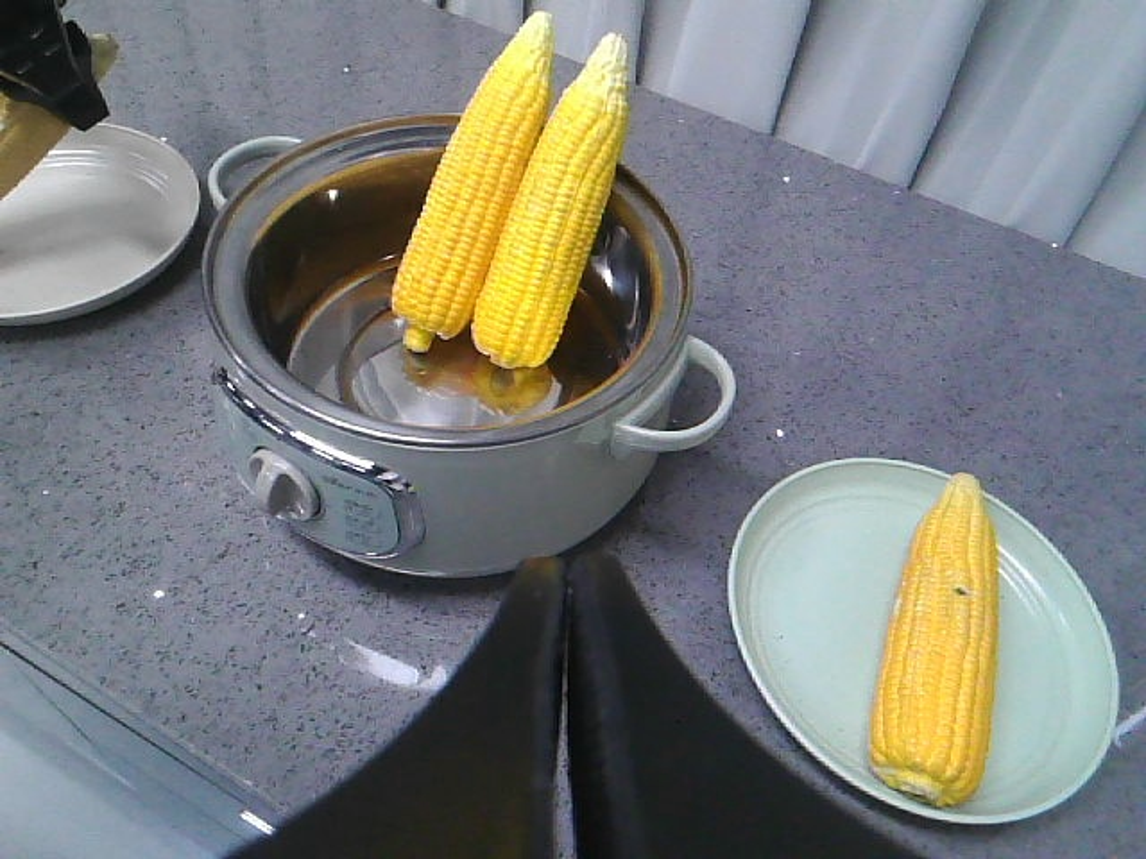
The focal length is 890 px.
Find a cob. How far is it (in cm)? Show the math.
Pixel: (448, 255)
Edges: (438, 166), (512, 194)
Size in the image = √((512 − 438)² + (194 − 166)²) = 79 px
Physical size ≈ 4.1 cm
Depth = focal length × physical size / size in the image = 890 × 4.1 / 79 = 46.2 cm
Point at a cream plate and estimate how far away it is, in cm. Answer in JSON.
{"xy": [104, 210], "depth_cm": 61.5}
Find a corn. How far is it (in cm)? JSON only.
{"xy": [940, 652], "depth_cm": 42.0}
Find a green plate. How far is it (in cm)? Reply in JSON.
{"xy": [821, 544], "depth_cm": 50.0}
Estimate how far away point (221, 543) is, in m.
0.47
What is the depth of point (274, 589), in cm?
46.0
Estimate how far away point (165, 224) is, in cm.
60.0
